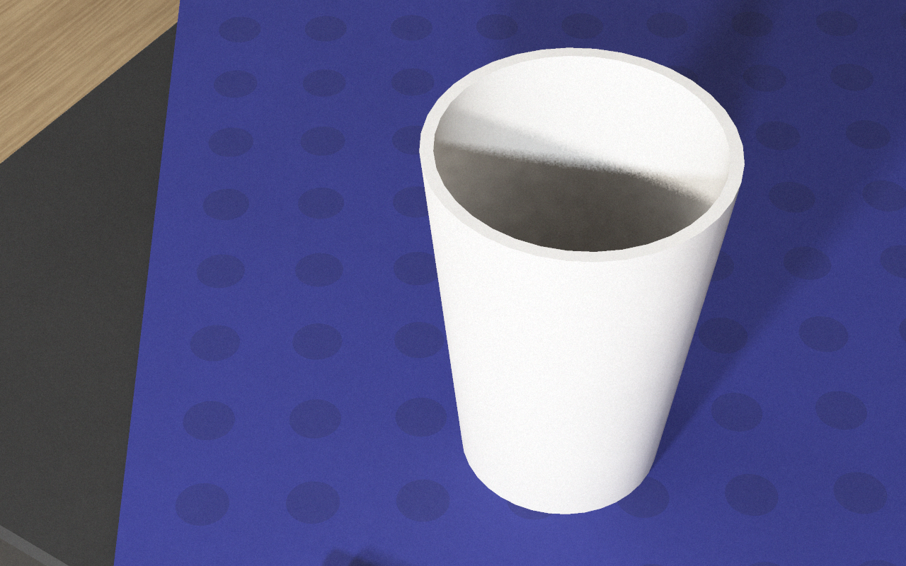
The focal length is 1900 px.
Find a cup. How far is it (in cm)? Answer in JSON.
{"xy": [566, 320], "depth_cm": 40.0}
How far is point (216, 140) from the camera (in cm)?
55.6
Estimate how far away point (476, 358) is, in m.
0.43
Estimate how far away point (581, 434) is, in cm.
43.4
